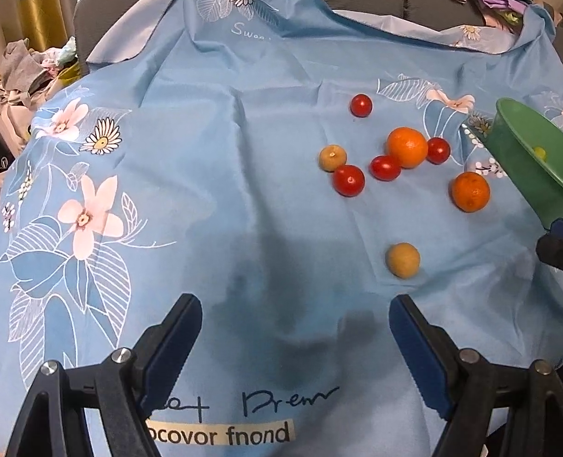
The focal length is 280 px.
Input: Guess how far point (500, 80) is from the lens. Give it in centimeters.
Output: 48.8 cm, roughly.
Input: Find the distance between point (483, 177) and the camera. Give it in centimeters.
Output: Maybe 23.0 cm.
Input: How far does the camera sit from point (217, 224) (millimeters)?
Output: I'd say 219 mm.
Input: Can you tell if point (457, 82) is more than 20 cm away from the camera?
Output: yes
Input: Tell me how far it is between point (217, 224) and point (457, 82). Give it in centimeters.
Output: About 50.2 cm, straight-line.
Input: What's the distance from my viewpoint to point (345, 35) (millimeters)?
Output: It's 500 mm away.
